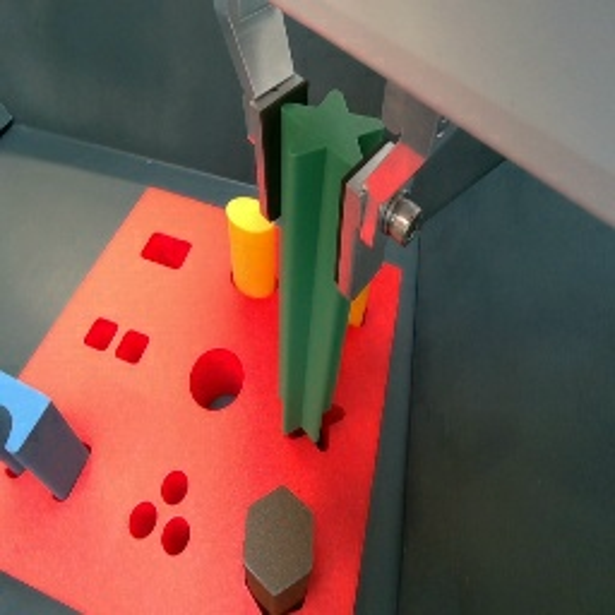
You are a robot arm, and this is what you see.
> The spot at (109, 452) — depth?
Approx. 0.220 m.
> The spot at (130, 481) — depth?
Approx. 0.213 m.
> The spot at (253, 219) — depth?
Approx. 0.248 m.
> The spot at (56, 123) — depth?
Approx. 0.440 m.
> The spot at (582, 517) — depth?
Approx. 0.181 m.
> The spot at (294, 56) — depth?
Approx. 0.349 m.
